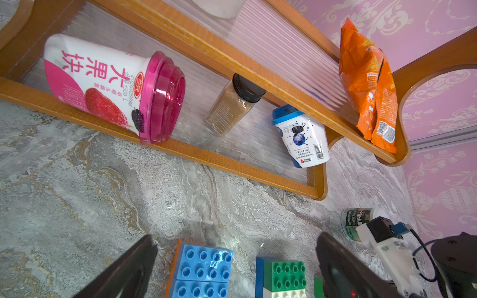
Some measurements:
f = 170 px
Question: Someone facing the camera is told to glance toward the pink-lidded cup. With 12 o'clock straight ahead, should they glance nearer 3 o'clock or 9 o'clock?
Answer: 3 o'clock

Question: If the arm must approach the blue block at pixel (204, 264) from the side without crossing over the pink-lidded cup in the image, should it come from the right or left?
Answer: right

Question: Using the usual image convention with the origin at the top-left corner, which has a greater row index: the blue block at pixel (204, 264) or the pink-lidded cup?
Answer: the blue block

